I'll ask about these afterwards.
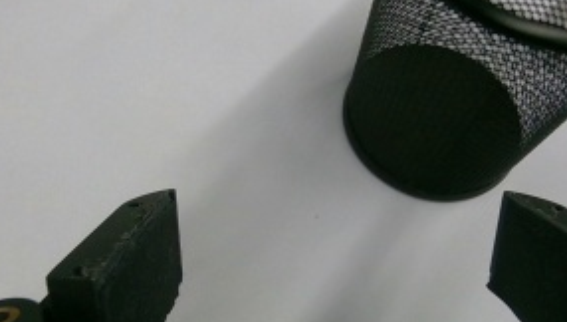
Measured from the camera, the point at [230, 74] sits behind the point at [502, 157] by 2.3 inches.
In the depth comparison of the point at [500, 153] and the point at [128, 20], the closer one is the point at [500, 153].
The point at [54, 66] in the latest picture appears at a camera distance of 8.4 inches.
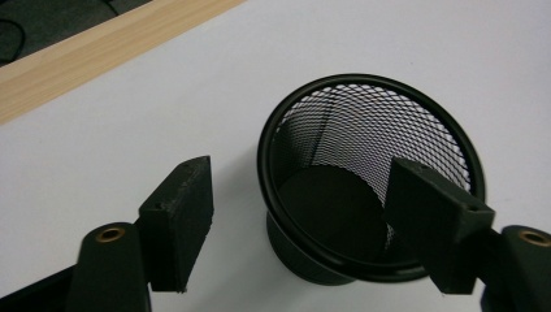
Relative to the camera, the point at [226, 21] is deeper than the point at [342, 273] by 8.1 inches.
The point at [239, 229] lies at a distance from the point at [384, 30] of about 9.9 inches.
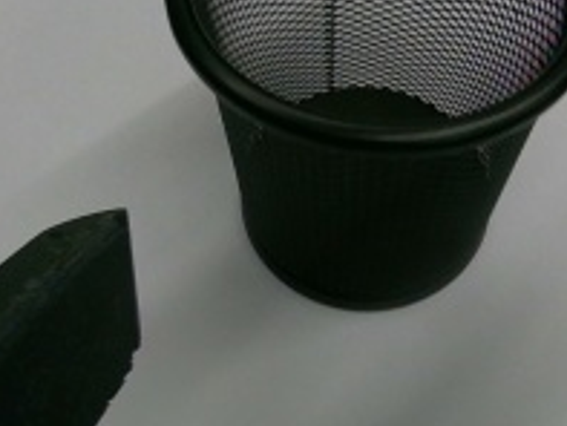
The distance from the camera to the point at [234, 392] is 7.5 inches.
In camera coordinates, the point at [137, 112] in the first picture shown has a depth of 7.9 inches.
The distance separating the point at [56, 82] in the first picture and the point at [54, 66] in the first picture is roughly 0.4 inches.
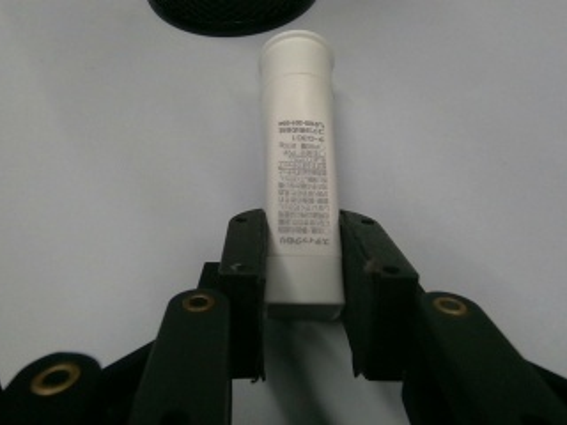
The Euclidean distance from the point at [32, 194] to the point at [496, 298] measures 5.7 inches.
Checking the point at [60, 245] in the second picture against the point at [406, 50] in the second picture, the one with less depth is the point at [60, 245] in the second picture.
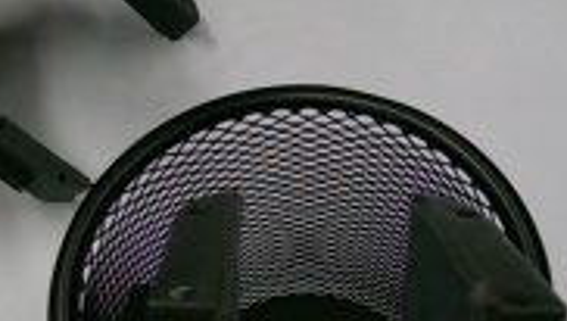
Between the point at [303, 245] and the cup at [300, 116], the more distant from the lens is the point at [303, 245].
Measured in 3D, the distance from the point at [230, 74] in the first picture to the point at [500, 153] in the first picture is 5.0 inches.
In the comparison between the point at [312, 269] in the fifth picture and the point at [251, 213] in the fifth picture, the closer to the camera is the point at [251, 213] in the fifth picture.
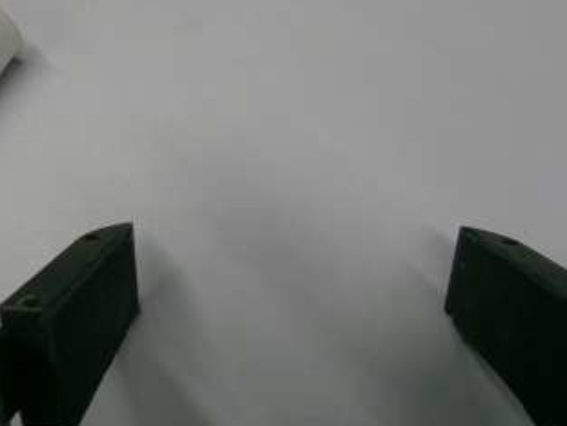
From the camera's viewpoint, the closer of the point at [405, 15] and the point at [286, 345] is the point at [286, 345].
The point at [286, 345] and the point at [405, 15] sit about 5.5 inches from each other.
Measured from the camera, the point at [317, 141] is 5.0 inches away.
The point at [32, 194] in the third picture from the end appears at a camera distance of 4.8 inches.
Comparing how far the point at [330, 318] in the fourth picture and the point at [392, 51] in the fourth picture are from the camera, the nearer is the point at [330, 318] in the fourth picture.
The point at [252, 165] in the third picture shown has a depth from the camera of 5.9 inches.
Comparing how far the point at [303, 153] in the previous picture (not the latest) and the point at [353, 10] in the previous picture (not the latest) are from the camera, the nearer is the point at [303, 153] in the previous picture (not the latest).
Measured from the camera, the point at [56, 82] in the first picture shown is 8.2 inches away.
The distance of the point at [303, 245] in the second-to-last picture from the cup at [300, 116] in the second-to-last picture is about 2.2 inches.
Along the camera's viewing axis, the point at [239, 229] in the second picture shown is 7.9 inches out.
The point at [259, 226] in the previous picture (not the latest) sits 7.2 inches from the camera.
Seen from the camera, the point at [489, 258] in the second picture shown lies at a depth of 2.6 inches.
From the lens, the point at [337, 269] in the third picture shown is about 7.0 inches away.
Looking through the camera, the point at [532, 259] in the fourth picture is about 4.6 inches away.
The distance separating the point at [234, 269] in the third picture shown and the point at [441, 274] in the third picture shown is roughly 2.7 inches.
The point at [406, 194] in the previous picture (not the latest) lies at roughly 6.2 inches from the camera.
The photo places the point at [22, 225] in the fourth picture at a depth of 4.6 inches.
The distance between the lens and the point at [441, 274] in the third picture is 7.3 inches.
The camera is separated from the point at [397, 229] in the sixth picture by 4.5 inches.
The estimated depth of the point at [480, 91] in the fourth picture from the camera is 5.8 inches.
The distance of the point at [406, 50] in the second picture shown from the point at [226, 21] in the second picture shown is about 7.4 inches.
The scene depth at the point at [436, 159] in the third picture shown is 4.9 inches.
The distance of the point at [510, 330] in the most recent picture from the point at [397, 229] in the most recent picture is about 1.8 inches.
